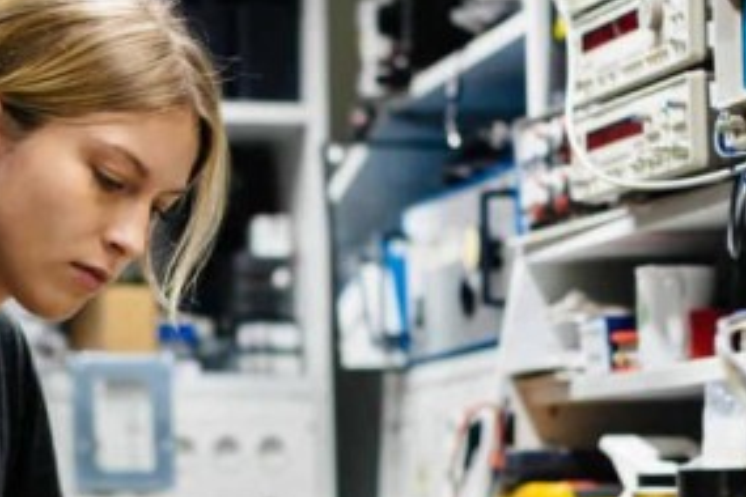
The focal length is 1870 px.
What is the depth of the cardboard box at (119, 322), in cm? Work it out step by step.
Opposite edges: (67, 324), (159, 324)
Real size ≈ 17.8 cm
Size in the image = 159 − 67 = 92 px
Distance from the camera = focal length × real size / size in the image = 1870 × 17.8 / 92 = 361.8 cm
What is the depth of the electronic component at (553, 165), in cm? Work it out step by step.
Opposite edges: (523, 120), (555, 223)
Real size ≈ 14.4 cm
Size in the image = √((555 − 523)² + (223 − 120)²) = 108 px
Distance from the camera = focal length × real size / size in the image = 1870 × 14.4 / 108 = 249.3 cm
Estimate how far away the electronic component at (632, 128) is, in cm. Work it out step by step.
Opposite edges: (569, 168), (711, 121)
Real size ≈ 17.1 cm
Size in the image = √((711 − 569)² + (168 − 121)²) = 150 px
Distance from the camera = focal length × real size / size in the image = 1870 × 17.1 / 150 = 213.2 cm
